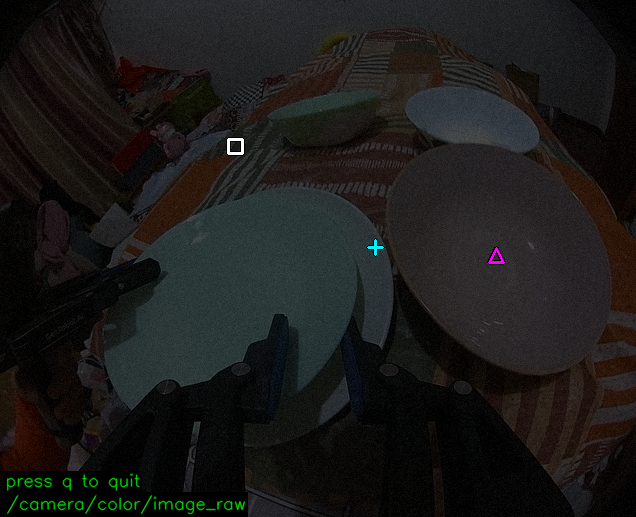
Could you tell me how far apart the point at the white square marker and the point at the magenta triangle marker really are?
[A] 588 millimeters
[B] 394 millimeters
[B] 394 millimeters
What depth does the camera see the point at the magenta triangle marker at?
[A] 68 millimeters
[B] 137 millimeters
[B] 137 millimeters
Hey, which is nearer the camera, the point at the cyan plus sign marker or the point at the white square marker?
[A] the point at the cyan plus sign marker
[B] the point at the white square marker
[A] the point at the cyan plus sign marker
